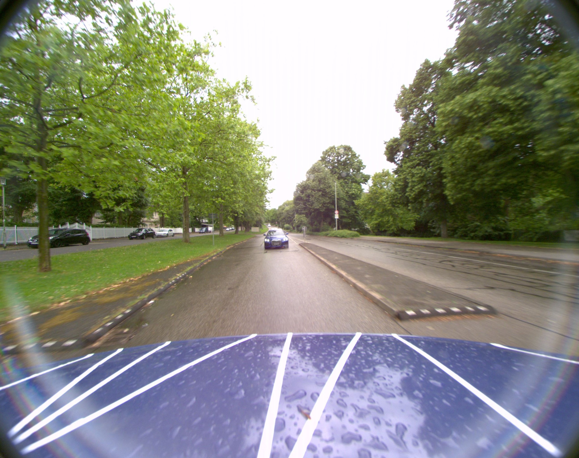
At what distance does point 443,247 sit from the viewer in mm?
13954

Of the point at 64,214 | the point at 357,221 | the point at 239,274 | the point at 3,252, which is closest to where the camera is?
the point at 239,274

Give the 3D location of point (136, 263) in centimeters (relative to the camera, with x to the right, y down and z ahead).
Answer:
(-692, 145, 915)

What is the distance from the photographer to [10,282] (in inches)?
229

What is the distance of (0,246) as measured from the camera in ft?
54.9

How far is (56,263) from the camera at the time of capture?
8429 millimetres

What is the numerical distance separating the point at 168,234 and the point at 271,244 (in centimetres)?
2864

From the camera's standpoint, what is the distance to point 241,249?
55.6 ft

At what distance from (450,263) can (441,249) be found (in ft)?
20.0

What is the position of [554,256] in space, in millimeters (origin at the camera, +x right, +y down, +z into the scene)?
(12068, 1150, 9316)

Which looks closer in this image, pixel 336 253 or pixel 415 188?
pixel 336 253

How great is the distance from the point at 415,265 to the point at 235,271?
23.7ft

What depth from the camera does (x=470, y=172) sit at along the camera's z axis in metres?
12.5

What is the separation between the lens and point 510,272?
22.4 ft

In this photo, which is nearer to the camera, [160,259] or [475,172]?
[160,259]

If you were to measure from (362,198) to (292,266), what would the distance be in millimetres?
27941

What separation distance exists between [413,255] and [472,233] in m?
21.3

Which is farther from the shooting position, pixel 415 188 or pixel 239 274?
pixel 415 188

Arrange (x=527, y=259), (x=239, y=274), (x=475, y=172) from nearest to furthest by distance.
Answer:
(x=239, y=274)
(x=527, y=259)
(x=475, y=172)

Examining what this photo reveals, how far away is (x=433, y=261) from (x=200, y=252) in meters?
13.5

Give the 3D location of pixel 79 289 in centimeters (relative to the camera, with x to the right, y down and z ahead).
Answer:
(-581, 159, 560)

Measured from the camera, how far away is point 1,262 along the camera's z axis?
945 cm

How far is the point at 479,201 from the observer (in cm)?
1243
